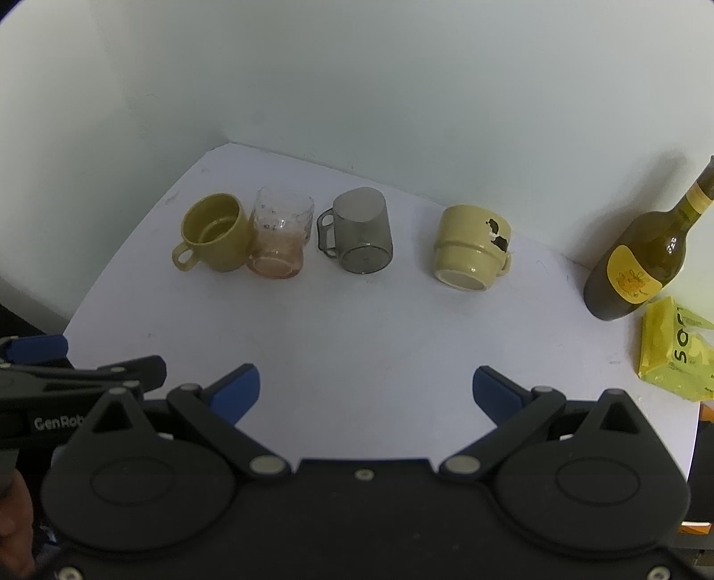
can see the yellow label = yes
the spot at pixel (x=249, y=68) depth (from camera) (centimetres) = 36.3
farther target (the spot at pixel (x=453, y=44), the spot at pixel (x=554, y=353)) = spot at pixel (x=554, y=353)
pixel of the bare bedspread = bare bedspread not visible
